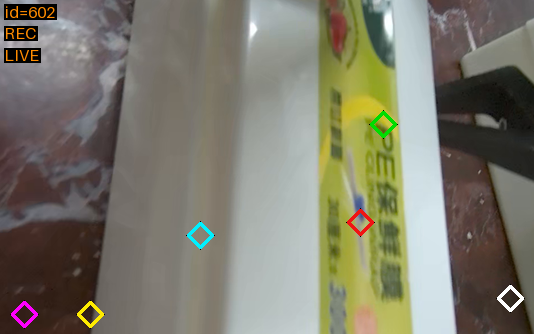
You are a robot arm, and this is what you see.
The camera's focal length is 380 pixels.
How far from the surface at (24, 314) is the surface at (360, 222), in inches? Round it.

5

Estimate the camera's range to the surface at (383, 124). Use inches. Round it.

4

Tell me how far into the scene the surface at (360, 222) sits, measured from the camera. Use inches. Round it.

4

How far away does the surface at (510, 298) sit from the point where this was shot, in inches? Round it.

14

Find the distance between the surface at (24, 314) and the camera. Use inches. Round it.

5

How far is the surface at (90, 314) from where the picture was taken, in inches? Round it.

5

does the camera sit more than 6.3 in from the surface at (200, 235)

no

